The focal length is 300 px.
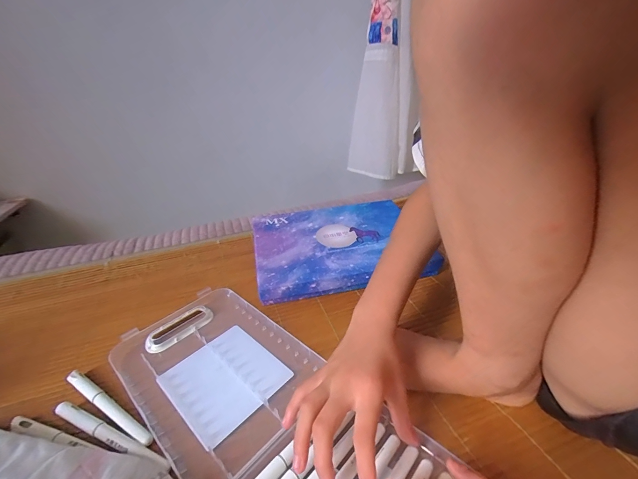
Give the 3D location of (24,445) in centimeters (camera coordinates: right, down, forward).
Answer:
(-23.3, 16.3, 23.9)

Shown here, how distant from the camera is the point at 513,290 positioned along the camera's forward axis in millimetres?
164

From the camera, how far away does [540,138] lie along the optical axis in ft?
0.33

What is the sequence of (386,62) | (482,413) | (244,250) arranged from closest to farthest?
(482,413) → (244,250) → (386,62)

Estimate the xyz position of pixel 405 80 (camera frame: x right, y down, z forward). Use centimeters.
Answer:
(25.1, -46.0, 87.1)

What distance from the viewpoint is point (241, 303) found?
0.41m

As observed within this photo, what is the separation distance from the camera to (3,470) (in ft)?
0.70

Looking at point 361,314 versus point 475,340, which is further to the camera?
point 361,314

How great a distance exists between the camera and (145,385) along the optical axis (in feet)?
1.05

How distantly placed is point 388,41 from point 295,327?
2.591ft

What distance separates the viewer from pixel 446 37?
10.1cm

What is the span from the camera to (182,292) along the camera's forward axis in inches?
17.45

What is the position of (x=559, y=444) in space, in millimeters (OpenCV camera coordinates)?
(212, 181, 267)

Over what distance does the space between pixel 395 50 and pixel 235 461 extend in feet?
3.09

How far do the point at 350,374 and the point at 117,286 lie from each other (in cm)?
39.8

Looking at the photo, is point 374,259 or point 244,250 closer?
point 374,259

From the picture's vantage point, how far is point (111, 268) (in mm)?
491

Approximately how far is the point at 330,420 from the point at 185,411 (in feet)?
0.53

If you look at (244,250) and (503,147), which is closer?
(503,147)

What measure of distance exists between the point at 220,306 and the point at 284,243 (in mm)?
134

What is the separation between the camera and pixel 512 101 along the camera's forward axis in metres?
0.10

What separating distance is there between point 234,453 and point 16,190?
4.082 feet

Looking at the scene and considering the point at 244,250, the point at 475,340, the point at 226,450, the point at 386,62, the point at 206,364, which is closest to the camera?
the point at 475,340
